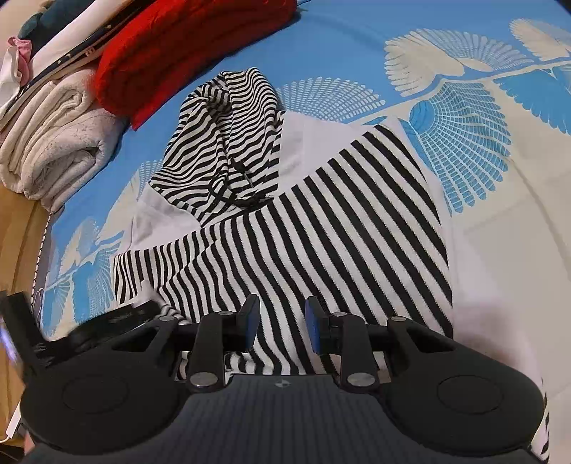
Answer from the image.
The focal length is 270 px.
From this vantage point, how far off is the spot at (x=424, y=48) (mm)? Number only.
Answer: 290
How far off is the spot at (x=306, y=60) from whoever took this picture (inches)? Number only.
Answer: 15.8
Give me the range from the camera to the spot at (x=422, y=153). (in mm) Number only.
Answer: 242
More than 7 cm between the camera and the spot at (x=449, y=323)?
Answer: Yep.
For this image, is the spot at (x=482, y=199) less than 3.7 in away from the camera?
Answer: Nope.
